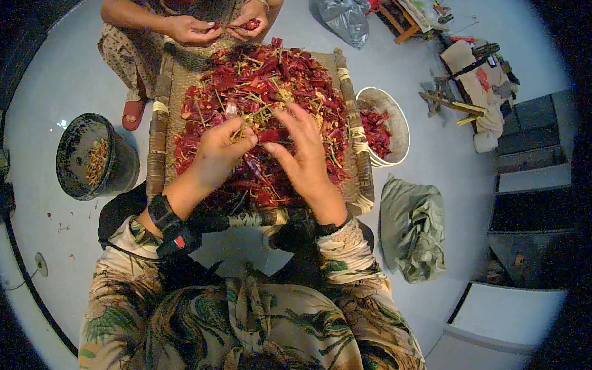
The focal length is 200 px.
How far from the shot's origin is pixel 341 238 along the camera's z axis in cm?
32.7

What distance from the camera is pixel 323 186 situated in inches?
12.30

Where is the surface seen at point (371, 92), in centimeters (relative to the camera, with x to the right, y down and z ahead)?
(30.3, -36.2, 68.3)

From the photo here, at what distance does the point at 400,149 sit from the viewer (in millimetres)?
726

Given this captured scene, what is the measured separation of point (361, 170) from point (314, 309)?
1.320 ft

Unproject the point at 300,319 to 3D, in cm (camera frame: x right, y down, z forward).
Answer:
(0.8, 17.5, 21.4)

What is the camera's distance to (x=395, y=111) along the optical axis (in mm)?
696

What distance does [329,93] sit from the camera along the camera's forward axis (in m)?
0.506

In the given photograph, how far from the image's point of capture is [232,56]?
18.92 inches

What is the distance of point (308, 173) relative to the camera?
29.9cm

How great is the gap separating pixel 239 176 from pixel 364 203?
33.1cm

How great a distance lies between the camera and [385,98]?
675 mm

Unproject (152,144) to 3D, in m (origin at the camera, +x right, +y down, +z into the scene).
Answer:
(-0.293, -0.082, 0.324)

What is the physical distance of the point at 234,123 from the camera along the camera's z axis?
0.863ft

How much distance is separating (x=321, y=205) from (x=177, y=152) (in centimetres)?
32.6
